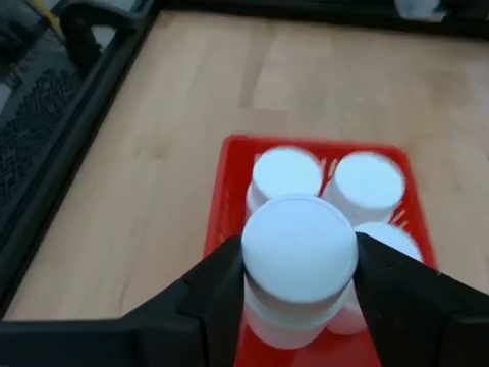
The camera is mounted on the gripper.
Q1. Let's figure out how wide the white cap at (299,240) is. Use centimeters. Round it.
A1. 3 cm

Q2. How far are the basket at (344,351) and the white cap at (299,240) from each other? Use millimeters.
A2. 113 mm

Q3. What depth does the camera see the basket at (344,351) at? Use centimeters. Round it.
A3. 18 cm

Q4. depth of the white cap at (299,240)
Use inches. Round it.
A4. 4 in

